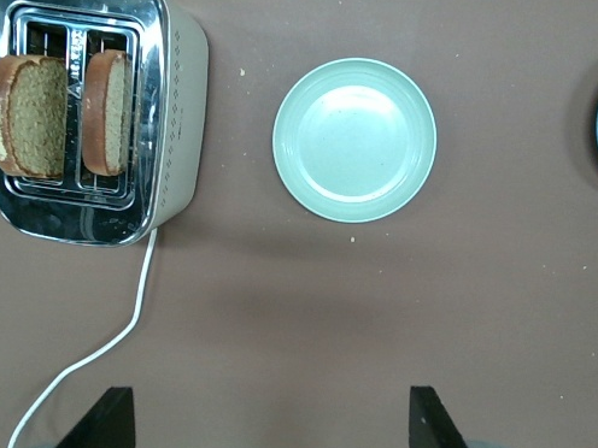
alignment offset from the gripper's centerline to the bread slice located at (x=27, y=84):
left by 219 millimeters, then up by 154 millimeters
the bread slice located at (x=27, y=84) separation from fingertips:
355 millimeters
